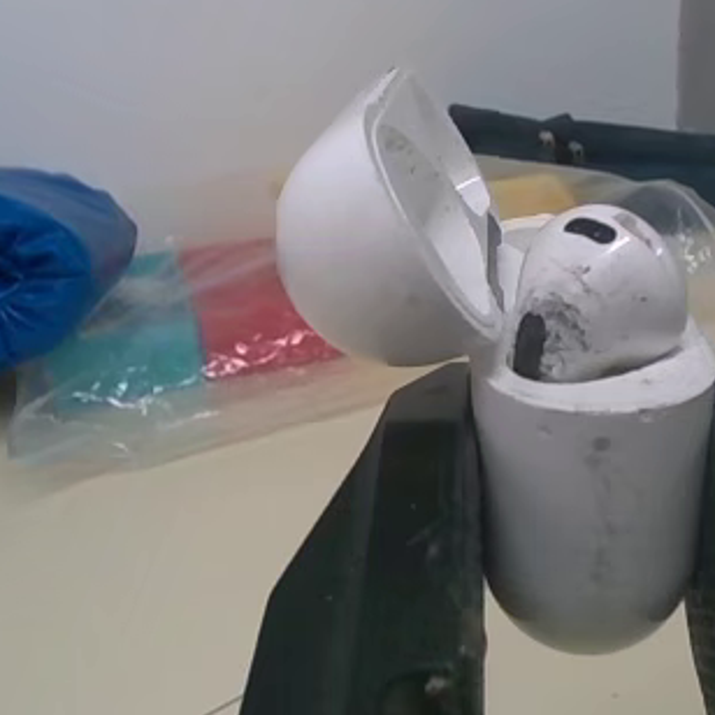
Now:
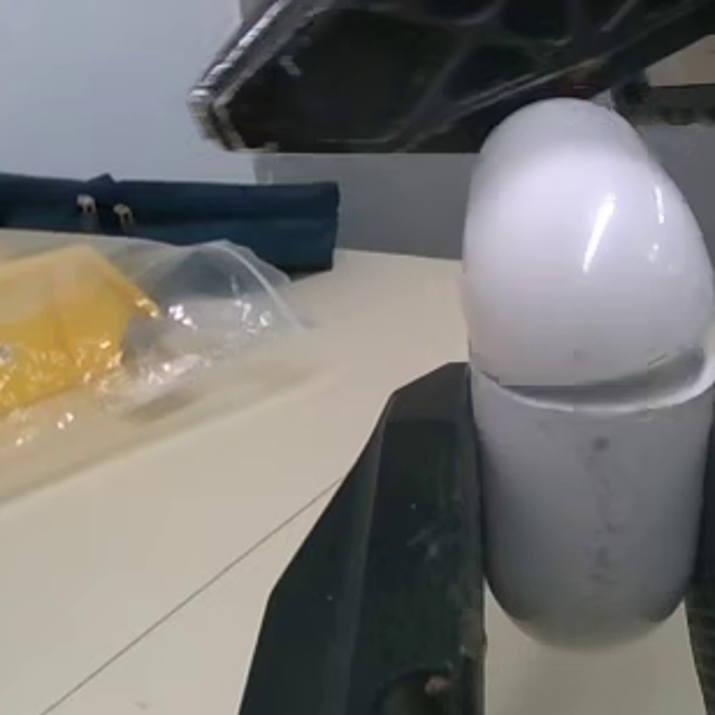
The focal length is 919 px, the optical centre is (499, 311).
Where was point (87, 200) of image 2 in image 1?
[547, 136]
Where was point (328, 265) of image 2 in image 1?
out of view
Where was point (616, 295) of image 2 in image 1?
moved
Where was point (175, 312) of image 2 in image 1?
hidden
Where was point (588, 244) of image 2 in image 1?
moved
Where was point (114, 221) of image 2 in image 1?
[569, 157]
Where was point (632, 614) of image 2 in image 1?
on the gripper
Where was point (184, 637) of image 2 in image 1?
hidden
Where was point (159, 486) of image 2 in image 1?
hidden
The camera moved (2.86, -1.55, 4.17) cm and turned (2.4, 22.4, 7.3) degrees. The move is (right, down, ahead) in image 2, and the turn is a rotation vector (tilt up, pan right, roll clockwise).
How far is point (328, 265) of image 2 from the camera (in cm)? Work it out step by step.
Same point in image 1: out of view, so can't triangulate
Estimated depth ≈ 73.3 cm
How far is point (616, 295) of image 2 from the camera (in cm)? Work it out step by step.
Same point in image 1: it moved, so can't triangulate
Estimated depth ≈ 6.8 cm
